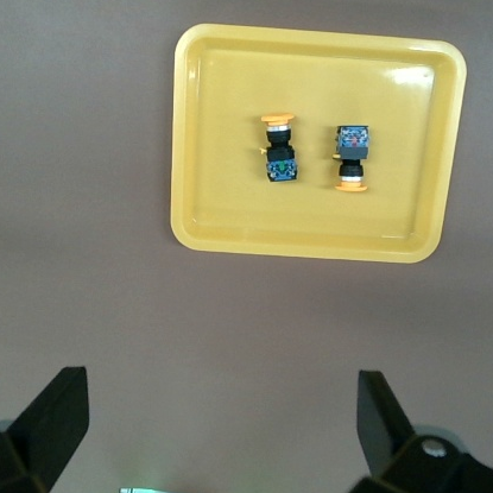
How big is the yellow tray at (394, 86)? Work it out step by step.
Actual size ~ 33.5 cm
Edge pixels: (173, 135), (453, 153)
Size in pixels = sqrt((453 - 173)**2 + (153 - 135)**2) = 281 px
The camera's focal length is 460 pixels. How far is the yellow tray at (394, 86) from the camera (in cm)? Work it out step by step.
Depth = focal length * actual size / size in pixels = 460 * 33.5 / 281 = 54.8 cm
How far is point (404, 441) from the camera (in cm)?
11.1
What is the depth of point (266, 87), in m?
0.552
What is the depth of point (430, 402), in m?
0.647
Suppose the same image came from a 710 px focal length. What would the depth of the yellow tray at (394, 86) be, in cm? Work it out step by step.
Depth = focal length * actual size / size in pixels = 710 * 33.5 / 281 = 84.6 cm
